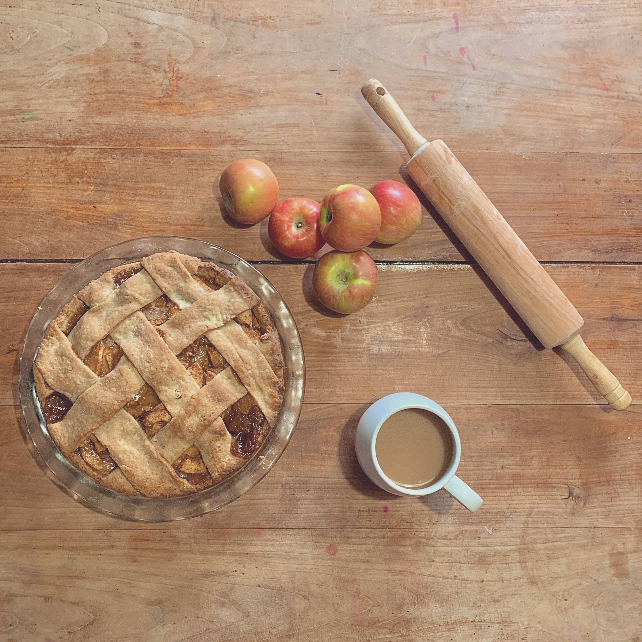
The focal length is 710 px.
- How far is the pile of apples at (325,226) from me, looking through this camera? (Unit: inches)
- Maybe 26.4 inches.
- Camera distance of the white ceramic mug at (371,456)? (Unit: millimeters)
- It's 634 millimeters away.
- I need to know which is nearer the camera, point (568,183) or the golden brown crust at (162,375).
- The golden brown crust at (162,375) is nearer the lens.
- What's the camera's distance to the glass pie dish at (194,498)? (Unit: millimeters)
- Looks like 662 millimeters.
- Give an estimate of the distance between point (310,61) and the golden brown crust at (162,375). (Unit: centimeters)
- Somewhere around 35.4 centimeters.
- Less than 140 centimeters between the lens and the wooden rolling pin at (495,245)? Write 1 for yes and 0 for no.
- 1
